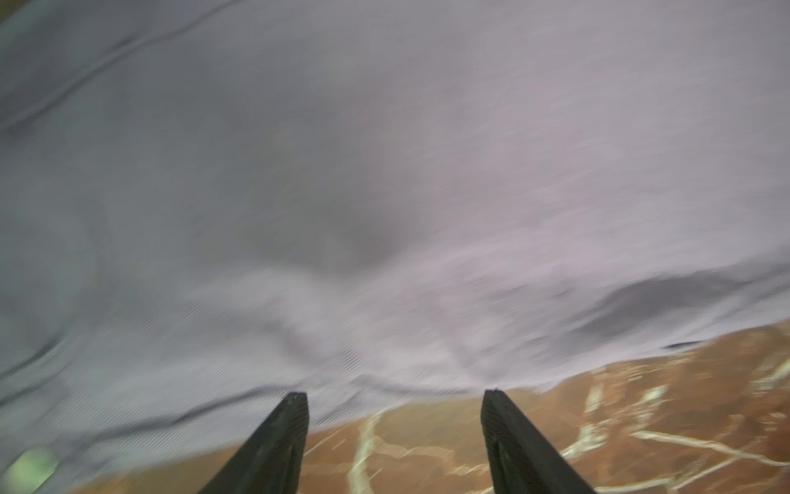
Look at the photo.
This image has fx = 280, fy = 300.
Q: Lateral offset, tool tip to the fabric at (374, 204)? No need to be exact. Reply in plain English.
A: That's 1 centimeter to the left.
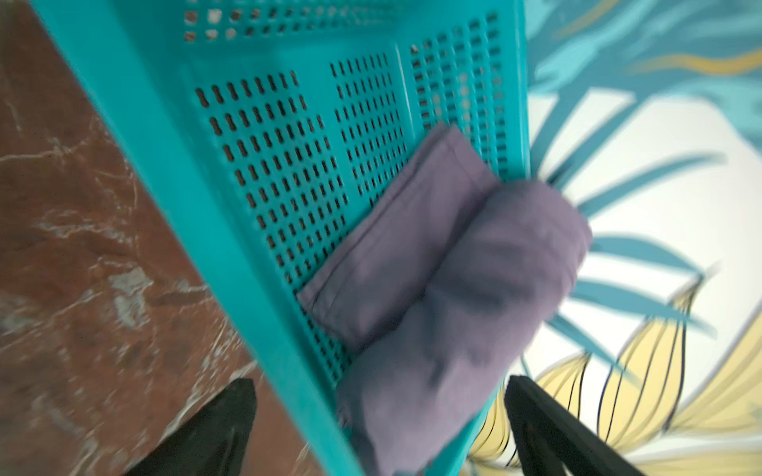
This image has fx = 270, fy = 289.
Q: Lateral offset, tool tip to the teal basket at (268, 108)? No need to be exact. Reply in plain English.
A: That's 7 centimeters to the left.
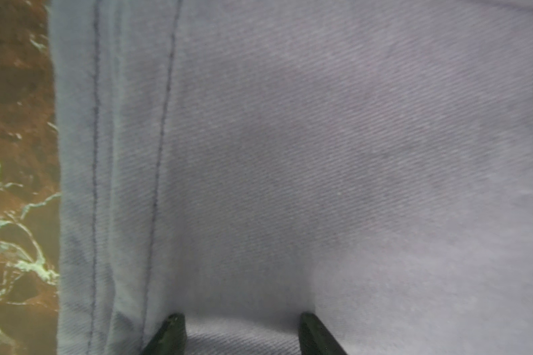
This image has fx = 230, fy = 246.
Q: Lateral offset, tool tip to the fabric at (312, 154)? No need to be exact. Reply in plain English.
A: That's 3 centimeters to the right.
